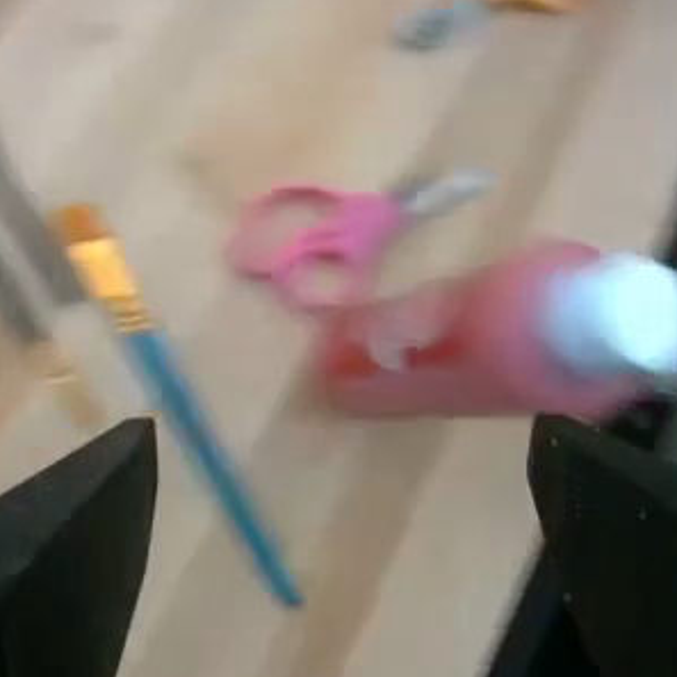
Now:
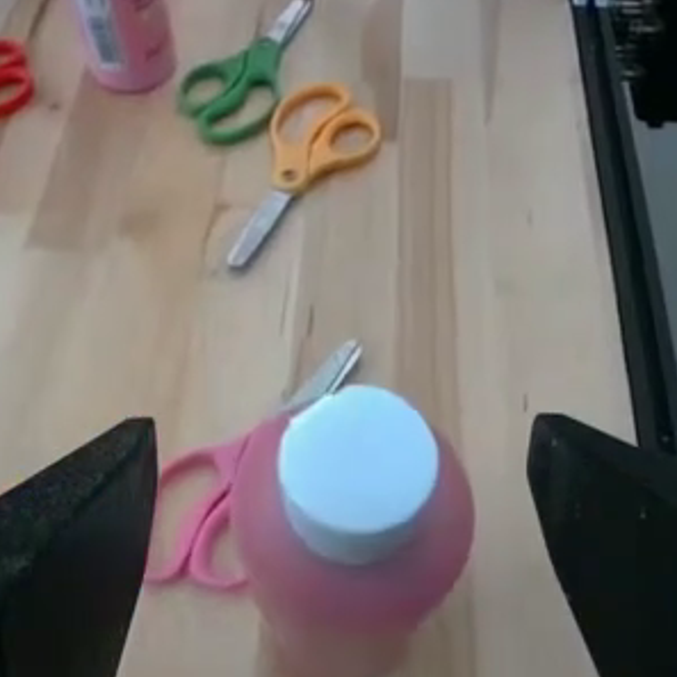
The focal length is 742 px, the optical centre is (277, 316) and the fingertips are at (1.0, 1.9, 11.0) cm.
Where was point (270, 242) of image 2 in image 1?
[450, 38]
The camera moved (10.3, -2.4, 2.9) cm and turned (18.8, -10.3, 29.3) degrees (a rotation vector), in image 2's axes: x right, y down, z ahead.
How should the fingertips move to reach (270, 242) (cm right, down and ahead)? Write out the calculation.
Same point in image 1: (450, 38)
Lens distortion: small
With the camera's turn undone = (450, 38) rotated by (-18.8, 10.3, -29.3) degrees = (477, 200)
Shift in x = 477 − 270 = 207 px
Pixels from centre = 477 − 277 = 200 px
Depth = (focal length × move right − pixels from centre × move ahead) / shift = (742 × 10.3 − 200 × 2.9) / 207 = (7642.6 − 580) / 207 = 7062.6 / 207 = 34.1 cm
Right of the camera = (x − centre x) × depth / focal length = (270 − 277) × 34.1 / 742 = -0.3 cm
Down from the camera = (y − centre y) × depth / focal length = (242 − 316) × 34.1 / 742 = -3.4 cm
From the fingertips = (right, down, depth) − fingertips = (-0.3, -3.4, 34.1) − (1.0, 1.9, 11.0) = (-1.3, -5.3, 23.1) cm
Between the fingers? no
